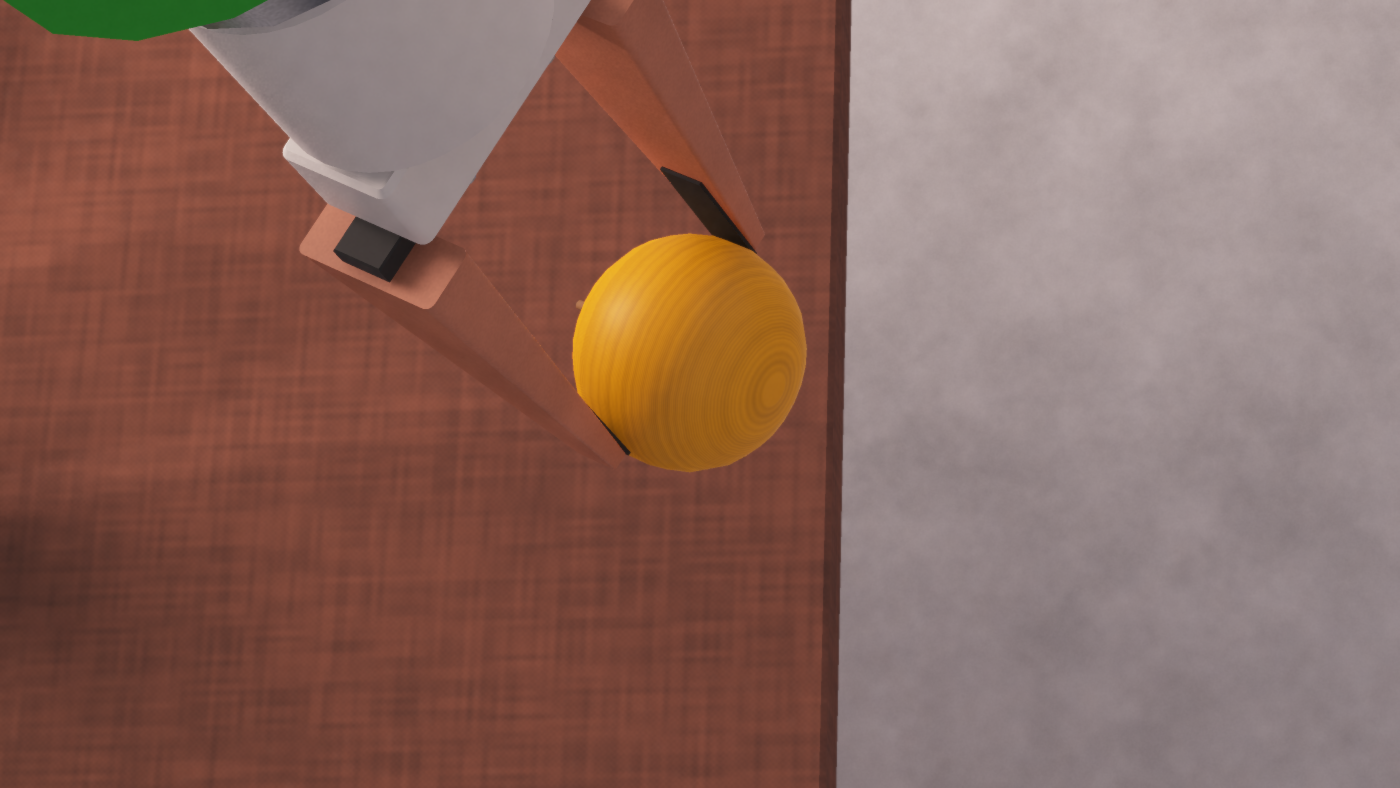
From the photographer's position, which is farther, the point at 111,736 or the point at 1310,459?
the point at 1310,459

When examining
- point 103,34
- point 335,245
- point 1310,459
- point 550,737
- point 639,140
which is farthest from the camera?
point 1310,459

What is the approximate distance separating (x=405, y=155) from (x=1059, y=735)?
1288 millimetres

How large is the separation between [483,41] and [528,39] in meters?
0.016

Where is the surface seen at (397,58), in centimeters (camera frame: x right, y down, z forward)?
(-6.4, -7.2, 82.3)

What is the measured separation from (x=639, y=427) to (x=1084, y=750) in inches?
45.23

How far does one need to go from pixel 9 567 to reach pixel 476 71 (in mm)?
540

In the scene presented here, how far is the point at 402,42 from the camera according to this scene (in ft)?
2.693

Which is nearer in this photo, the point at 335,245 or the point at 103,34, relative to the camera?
the point at 103,34

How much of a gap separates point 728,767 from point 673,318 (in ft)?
1.078

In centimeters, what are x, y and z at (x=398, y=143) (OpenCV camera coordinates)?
(-6.6, -5.5, 84.6)

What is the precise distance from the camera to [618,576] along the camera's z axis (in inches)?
50.83

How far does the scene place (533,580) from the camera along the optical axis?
1295 millimetres

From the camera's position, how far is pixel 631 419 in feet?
3.187

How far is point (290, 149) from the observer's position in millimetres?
875

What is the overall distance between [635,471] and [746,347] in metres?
0.342

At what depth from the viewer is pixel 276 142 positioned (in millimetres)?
1375

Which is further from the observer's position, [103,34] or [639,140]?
[639,140]

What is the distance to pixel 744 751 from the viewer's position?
1261 mm

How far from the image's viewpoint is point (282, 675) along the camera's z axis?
51.05 inches

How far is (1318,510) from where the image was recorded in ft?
6.938

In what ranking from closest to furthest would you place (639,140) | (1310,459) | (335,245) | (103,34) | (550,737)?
(103,34), (335,245), (639,140), (550,737), (1310,459)

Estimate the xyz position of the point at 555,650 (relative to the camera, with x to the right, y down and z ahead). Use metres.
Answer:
(-0.048, 0.085, 1.284)
